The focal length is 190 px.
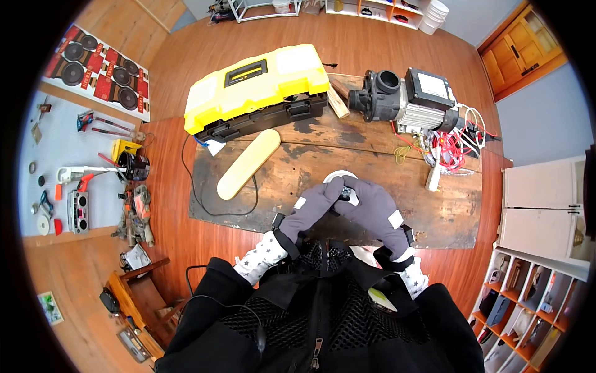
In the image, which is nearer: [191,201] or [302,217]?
[302,217]

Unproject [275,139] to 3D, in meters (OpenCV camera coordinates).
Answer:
(-0.107, -0.173, 0.596)

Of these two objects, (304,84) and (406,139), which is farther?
(406,139)

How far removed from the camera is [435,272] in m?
1.357

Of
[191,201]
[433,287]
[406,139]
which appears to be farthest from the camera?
[191,201]

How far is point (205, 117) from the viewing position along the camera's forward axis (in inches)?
16.39

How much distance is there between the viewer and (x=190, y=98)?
16.68 inches

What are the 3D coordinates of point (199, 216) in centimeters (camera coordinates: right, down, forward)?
(-41.0, 8.9, 62.7)

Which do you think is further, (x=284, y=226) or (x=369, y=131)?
(x=369, y=131)

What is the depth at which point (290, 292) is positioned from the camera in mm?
266

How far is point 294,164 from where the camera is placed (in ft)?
2.006

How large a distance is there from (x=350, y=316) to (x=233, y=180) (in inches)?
21.60

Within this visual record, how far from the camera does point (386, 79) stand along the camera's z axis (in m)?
0.399

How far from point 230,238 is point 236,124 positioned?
1.175 m

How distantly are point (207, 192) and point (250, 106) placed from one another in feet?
1.219

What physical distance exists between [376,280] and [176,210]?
181.1 cm

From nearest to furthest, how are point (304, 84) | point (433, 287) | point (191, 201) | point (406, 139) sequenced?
point (433, 287)
point (304, 84)
point (406, 139)
point (191, 201)

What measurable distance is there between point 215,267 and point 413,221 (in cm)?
60.0

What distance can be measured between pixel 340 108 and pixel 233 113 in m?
0.336

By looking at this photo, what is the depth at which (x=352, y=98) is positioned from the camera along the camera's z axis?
476 mm

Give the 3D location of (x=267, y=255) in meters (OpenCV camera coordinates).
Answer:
(-0.083, 0.128, 0.367)

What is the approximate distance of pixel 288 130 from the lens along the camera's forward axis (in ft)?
2.004

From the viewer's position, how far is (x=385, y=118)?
0.450 m
